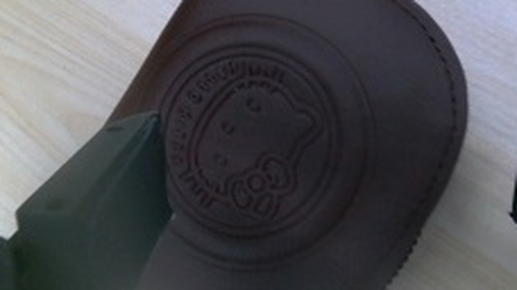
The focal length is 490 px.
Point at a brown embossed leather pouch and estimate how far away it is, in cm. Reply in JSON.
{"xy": [302, 75], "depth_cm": 12.3}
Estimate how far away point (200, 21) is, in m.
0.131
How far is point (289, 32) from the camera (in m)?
0.125
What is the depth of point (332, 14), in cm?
12.2
